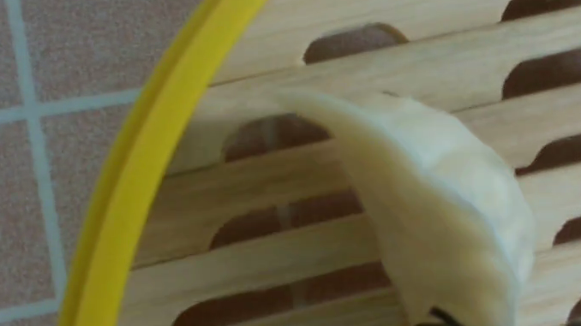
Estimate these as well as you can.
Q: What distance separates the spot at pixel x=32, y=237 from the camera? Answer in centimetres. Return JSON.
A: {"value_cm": 15.1}
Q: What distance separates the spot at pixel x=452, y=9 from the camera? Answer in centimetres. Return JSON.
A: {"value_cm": 14.5}
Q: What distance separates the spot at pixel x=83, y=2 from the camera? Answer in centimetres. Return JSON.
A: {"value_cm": 15.8}
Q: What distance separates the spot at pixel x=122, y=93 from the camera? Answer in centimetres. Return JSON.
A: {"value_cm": 15.8}
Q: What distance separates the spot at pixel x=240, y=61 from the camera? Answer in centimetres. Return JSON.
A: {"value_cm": 13.6}
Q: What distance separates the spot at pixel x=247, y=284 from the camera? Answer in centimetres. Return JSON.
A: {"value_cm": 13.4}
